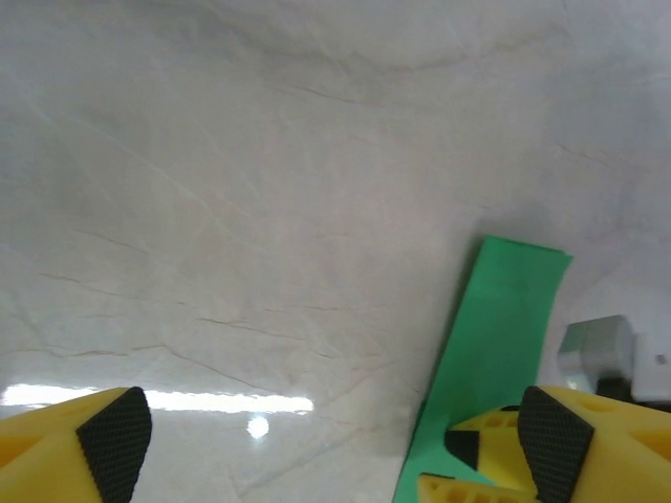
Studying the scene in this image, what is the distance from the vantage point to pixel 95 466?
7.4 cm

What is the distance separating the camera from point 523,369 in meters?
0.267

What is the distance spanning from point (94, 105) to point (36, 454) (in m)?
0.106

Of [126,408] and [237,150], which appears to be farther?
[237,150]

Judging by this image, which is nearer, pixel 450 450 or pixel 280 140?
pixel 280 140

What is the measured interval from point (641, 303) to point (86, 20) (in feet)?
1.318

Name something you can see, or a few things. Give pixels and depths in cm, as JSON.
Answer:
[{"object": "paper", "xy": [503, 335], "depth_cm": 25.1}]

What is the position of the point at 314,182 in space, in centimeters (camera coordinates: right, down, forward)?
(-0.6, -2.9, 17.1)

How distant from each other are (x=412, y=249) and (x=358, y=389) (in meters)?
0.075

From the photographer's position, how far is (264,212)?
0.164m

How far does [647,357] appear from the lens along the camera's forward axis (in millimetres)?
151

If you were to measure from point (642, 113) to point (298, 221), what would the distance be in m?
0.257

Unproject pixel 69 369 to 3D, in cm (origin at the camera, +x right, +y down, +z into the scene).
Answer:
(-9.1, 4.1, 14.2)

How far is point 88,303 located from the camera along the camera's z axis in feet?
0.461

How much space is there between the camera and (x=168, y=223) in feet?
0.483

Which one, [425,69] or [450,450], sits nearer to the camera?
[425,69]

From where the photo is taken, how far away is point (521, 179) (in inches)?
9.07

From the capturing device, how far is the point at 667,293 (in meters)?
0.349
